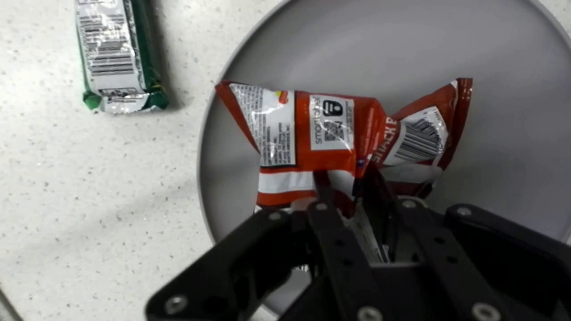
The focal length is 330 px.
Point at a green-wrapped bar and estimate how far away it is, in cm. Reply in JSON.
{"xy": [123, 87], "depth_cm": 18.9}
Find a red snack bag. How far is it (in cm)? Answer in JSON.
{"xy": [314, 132], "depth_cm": 15.4}
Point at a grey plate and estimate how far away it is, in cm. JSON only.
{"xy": [385, 49], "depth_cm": 21.1}
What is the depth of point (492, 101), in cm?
22.1
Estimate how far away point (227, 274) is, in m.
0.091
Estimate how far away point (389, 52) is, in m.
0.211
